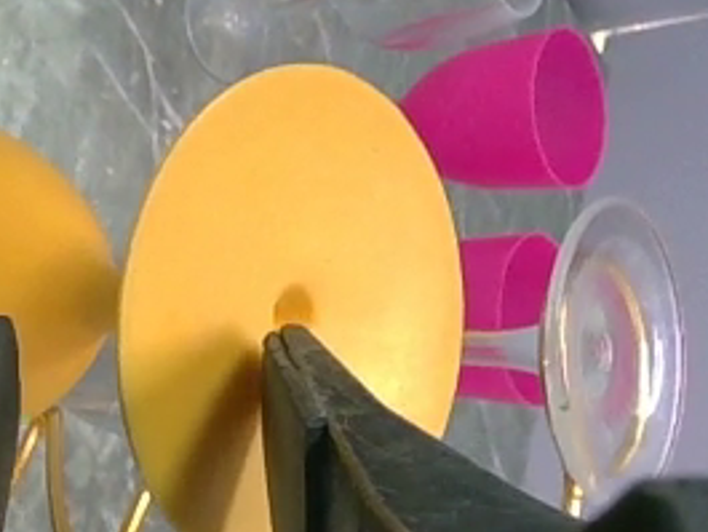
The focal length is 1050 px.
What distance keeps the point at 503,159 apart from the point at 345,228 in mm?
402

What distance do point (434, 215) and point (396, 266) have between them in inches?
0.45

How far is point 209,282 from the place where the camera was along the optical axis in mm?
135

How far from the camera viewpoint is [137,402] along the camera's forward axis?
12.5cm

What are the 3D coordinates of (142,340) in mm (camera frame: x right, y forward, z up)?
(-26, 126, -9)

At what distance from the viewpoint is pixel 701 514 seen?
0.038 metres

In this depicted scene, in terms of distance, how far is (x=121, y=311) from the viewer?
0.403ft

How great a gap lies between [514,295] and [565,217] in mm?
389

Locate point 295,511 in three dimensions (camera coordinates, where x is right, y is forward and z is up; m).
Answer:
(-0.006, 0.110, -0.025)

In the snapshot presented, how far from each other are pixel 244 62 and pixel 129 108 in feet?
0.318

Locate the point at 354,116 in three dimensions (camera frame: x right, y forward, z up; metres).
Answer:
(0.000, 0.153, 0.022)

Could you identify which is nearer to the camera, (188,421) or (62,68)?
(188,421)

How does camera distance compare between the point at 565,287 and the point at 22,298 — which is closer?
the point at 22,298

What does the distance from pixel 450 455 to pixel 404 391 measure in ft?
0.218

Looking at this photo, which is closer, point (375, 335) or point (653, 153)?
point (375, 335)

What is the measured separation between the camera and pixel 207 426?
0.443 ft

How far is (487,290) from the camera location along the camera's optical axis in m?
0.497

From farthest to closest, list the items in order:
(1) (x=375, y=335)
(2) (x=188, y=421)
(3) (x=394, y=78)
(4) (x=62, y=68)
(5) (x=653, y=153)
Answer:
(5) (x=653, y=153) > (3) (x=394, y=78) > (4) (x=62, y=68) > (1) (x=375, y=335) > (2) (x=188, y=421)

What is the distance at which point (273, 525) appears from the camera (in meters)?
0.136

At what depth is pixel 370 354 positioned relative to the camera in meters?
0.160

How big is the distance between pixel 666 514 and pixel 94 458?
19.61 inches

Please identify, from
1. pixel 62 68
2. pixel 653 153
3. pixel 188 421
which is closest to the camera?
pixel 188 421

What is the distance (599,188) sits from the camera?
0.962 metres
